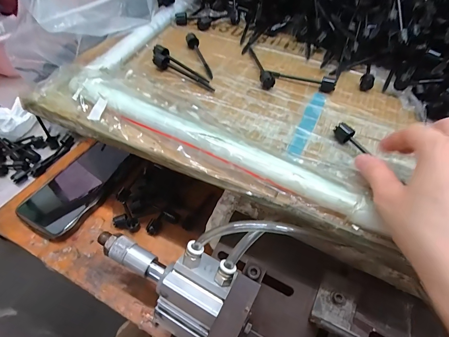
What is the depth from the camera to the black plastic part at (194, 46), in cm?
34.7
